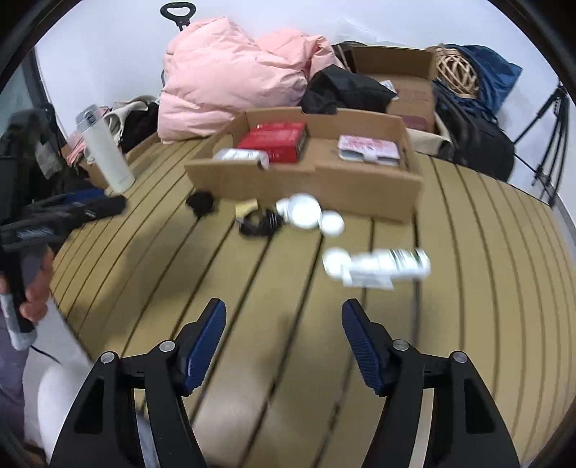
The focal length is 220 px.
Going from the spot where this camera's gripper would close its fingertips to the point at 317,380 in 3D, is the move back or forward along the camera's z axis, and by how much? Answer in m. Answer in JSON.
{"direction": "forward", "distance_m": 0.032}

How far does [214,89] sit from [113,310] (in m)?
0.452

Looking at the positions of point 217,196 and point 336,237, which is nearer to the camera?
point 336,237

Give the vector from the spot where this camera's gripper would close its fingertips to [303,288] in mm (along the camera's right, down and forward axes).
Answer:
(18, 8, 88)

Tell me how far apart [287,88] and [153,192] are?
0.347 m

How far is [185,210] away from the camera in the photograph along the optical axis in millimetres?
320

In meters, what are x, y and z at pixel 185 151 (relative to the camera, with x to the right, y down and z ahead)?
(-0.237, -0.222, 0.461)

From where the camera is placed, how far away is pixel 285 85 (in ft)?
1.232

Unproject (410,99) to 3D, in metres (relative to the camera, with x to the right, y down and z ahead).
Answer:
(0.317, -0.362, 0.400)

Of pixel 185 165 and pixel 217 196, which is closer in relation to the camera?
pixel 185 165

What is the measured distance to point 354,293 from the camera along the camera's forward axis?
206 mm

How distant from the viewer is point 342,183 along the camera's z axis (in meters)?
0.233

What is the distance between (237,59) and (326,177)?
0.362m

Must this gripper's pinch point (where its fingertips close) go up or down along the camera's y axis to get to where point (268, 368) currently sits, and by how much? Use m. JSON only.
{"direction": "down", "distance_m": 0.073}

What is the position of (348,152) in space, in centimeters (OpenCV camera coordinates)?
(10.6, -15.1, 33.1)

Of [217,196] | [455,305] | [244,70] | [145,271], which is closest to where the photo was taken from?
[455,305]

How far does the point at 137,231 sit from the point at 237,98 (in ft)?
1.076

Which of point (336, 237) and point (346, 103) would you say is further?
point (346, 103)

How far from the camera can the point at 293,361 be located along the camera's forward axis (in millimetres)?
175

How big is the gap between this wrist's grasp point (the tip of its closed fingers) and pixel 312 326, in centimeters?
7.9

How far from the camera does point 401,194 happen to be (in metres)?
0.217

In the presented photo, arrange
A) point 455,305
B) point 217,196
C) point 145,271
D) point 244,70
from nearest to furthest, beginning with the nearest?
1. point 455,305
2. point 145,271
3. point 217,196
4. point 244,70

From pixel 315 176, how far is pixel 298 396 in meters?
0.221

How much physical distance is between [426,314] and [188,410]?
24.8 cm

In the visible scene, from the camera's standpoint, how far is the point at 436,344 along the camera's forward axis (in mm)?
158

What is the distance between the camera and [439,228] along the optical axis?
23.9 centimetres

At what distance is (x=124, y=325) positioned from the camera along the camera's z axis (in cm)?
20.9
